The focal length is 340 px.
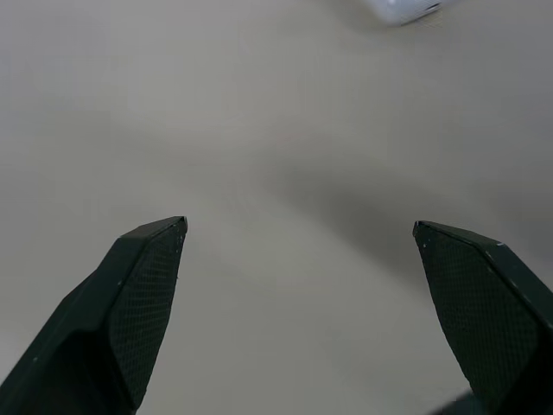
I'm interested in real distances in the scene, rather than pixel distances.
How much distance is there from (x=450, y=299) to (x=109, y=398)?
0.250ft

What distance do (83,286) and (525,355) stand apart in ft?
0.264

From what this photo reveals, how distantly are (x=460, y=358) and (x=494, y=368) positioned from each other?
0.011 meters

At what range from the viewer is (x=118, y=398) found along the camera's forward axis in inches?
2.45

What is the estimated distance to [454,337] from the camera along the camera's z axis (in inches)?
3.10

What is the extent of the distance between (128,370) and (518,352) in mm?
71

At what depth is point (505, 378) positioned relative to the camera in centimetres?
6.3

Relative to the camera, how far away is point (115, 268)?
66 millimetres

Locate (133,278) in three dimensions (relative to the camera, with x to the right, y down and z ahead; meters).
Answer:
(-0.027, 0.014, 0.065)

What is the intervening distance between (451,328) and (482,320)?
0.013 meters

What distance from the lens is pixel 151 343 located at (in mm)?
72

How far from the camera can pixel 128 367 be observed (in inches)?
2.45

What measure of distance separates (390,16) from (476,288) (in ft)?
0.542

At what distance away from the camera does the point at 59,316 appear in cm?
5.9

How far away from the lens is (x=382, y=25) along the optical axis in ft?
0.595

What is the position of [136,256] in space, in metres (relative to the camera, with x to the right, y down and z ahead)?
(-0.028, 0.010, 0.069)

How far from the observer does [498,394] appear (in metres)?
0.065

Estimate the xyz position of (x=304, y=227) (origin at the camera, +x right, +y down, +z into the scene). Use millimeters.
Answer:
(14, 9, 156)
